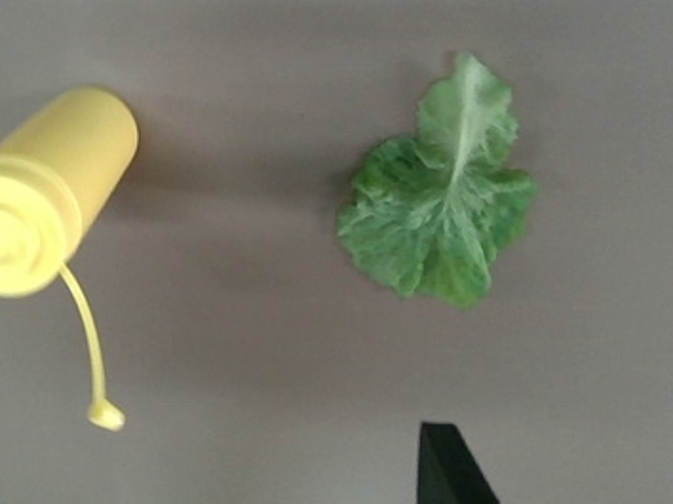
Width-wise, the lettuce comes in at 11.0 centimeters.
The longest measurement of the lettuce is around 15.6 centimeters.
